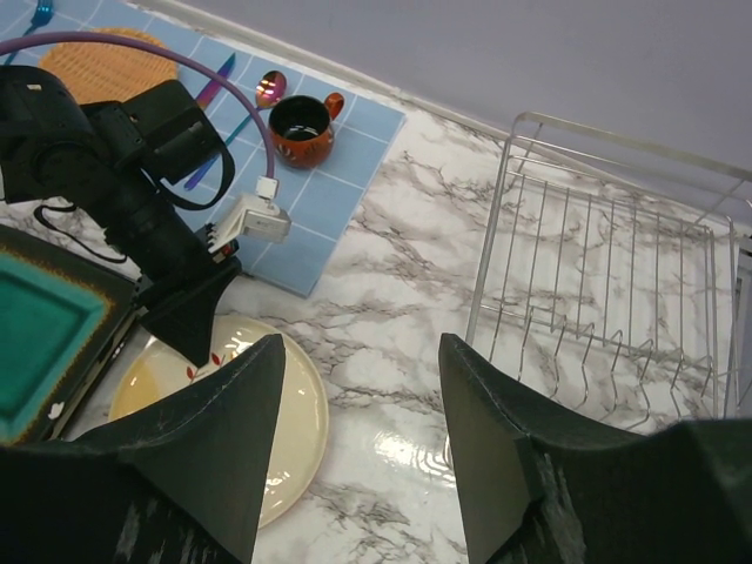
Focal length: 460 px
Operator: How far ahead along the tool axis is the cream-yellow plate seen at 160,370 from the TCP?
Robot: 15.8 cm.
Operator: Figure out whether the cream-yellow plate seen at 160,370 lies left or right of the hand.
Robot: Left.
